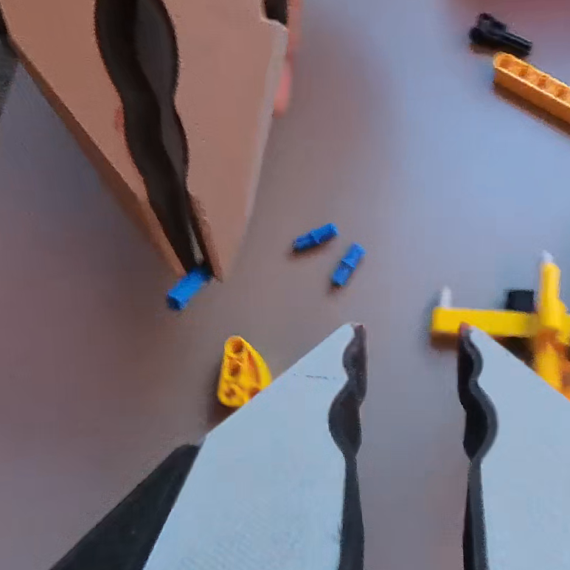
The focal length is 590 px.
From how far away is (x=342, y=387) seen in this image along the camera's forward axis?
108 millimetres

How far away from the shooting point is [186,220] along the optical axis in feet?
0.577

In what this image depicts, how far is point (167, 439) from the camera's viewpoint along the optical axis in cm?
21.0

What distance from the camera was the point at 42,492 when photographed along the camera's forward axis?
0.707 ft

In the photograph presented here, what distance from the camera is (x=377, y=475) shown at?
0.183 m
